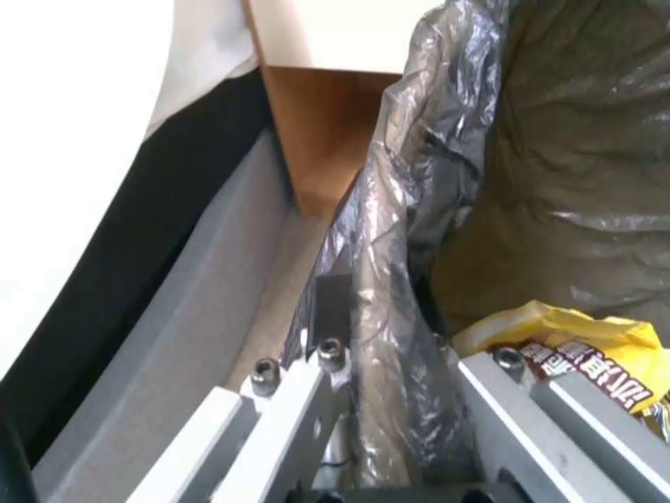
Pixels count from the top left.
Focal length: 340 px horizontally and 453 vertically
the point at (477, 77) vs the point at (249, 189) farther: point at (249, 189)
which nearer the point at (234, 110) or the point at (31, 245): point at (31, 245)
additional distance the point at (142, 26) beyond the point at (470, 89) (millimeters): 151
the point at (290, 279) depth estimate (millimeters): 691
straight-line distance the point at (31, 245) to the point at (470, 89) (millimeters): 300
